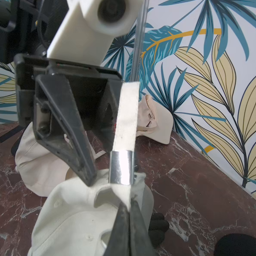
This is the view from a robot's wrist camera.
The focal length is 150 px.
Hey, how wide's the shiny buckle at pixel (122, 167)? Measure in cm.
about 1.6 cm
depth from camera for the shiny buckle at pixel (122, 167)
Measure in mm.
about 95 mm
